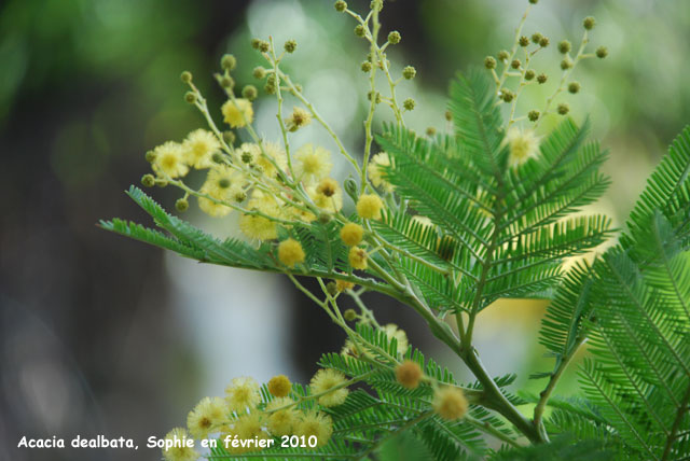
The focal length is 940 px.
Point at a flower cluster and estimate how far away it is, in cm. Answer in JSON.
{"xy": [532, 77], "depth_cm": 21.1}
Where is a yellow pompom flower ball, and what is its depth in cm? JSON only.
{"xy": [206, 417], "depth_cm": 19.6}
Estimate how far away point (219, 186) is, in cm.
19.5
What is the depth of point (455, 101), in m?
0.166
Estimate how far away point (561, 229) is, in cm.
18.2
